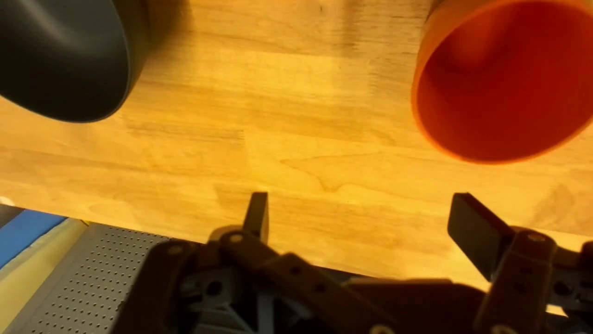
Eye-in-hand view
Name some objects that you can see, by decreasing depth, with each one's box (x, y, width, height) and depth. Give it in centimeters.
gray perforated metal panel: [6, 224, 162, 110]; 97.6 cm
dark gray bowl: [0, 0, 149, 122]; 29.4 cm

